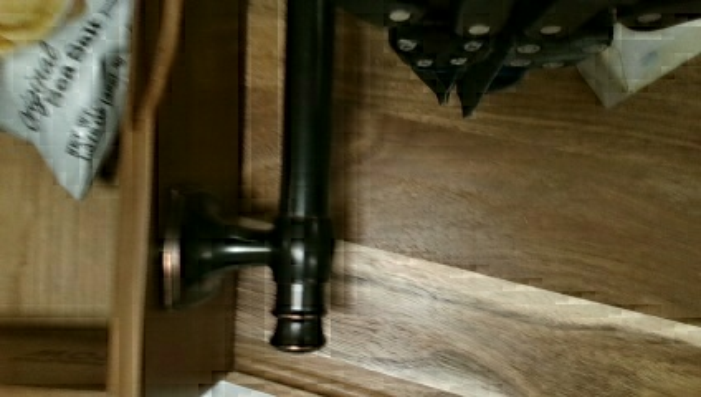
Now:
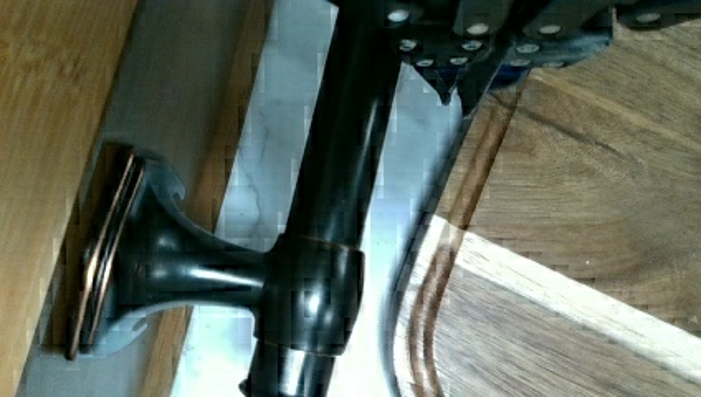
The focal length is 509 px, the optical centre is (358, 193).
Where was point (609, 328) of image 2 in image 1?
hidden
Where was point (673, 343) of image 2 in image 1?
hidden
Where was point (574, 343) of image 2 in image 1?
hidden
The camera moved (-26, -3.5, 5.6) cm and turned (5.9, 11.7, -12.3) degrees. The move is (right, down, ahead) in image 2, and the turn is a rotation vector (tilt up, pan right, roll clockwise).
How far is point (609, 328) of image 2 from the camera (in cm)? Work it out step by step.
Match in image 1: hidden, so can't triangulate
Depth ≈ 20.9 cm
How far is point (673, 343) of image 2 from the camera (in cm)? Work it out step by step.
Match in image 1: hidden, so can't triangulate
Depth ≈ 21.1 cm
